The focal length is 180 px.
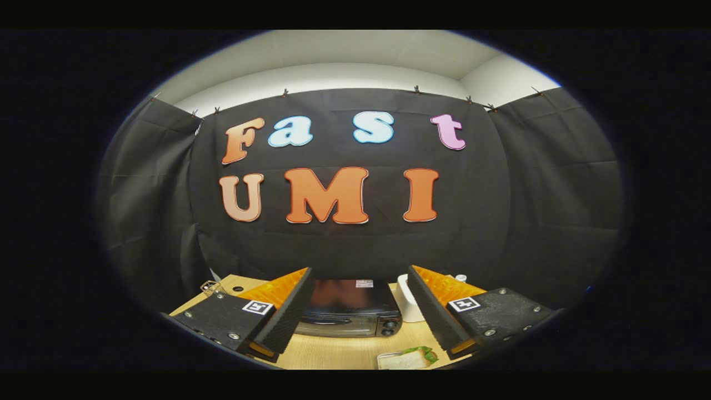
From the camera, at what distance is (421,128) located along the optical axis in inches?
29.27

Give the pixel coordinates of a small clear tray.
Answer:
(383, 361)

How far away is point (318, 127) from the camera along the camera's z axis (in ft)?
2.39

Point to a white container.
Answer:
(409, 302)

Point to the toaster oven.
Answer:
[349,315]

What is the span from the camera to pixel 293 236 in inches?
30.12

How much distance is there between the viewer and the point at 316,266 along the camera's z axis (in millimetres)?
769

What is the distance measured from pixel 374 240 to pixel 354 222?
4.86 inches

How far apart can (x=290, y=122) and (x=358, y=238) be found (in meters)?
0.69

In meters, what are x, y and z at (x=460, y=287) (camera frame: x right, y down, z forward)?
(0.067, 0.060, 0.095)

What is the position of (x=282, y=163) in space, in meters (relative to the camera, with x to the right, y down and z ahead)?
(-0.343, -0.224, 0.738)

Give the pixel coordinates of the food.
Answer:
(415,356)

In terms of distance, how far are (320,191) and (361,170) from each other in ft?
0.65

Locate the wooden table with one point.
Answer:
(333, 353)

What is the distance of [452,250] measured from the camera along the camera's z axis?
761 millimetres

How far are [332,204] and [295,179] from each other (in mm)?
204

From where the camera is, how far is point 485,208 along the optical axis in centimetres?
73.6

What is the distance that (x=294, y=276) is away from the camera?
0.13 meters

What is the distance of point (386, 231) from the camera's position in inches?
29.89
